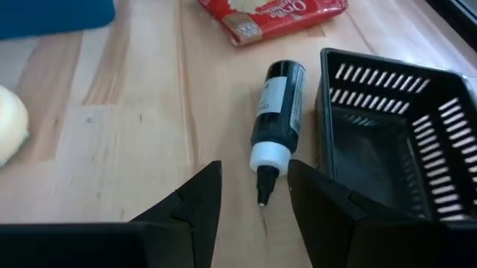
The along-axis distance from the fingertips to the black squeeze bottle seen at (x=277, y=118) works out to 7cm.
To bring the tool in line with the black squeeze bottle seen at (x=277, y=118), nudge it right.
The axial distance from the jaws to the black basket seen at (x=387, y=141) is 10cm.
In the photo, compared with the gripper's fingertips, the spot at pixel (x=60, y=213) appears lower.
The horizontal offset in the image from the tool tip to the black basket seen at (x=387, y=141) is 12cm right.
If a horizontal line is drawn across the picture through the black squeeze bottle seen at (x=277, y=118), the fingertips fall below it.
